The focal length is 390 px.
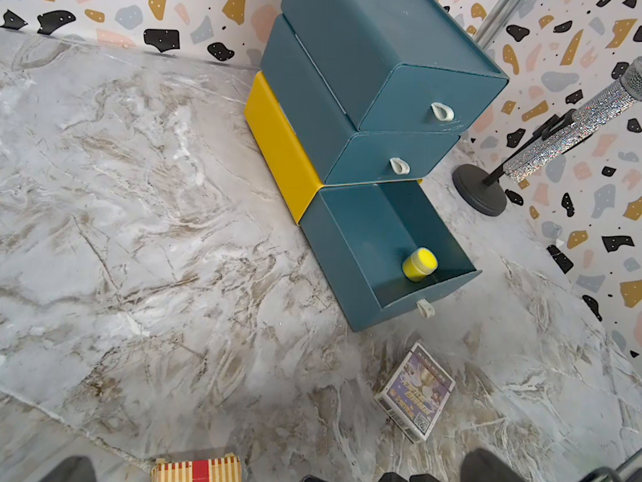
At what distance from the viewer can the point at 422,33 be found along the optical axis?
409 mm

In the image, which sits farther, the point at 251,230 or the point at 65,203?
the point at 251,230

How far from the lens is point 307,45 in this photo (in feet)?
1.414

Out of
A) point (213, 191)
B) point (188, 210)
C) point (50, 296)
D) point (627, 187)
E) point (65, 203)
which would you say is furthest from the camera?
point (627, 187)

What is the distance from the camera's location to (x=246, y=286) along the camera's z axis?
0.418 metres

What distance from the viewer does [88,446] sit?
274 millimetres

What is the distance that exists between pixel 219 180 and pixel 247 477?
31.4cm

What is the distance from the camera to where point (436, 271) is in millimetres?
568

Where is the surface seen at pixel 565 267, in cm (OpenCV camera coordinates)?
(47.0, 5.0, 81.6)

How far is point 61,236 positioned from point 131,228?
0.065 metres

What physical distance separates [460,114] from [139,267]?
1.240ft

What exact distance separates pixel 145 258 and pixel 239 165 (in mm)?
189

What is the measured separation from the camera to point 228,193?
1.567 feet

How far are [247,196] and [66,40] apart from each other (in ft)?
1.033

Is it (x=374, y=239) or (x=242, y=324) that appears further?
(x=374, y=239)

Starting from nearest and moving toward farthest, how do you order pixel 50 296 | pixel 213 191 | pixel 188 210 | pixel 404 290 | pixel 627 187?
pixel 50 296
pixel 188 210
pixel 213 191
pixel 404 290
pixel 627 187

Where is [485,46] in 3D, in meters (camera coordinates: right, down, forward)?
(0.344, -0.389, 0.886)

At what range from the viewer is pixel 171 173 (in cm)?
45.3

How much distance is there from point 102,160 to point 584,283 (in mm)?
843

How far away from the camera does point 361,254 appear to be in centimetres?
52.7

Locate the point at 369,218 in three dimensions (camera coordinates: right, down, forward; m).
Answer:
(0.066, -0.029, 0.577)

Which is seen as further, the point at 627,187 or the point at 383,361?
the point at 627,187

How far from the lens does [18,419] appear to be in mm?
261
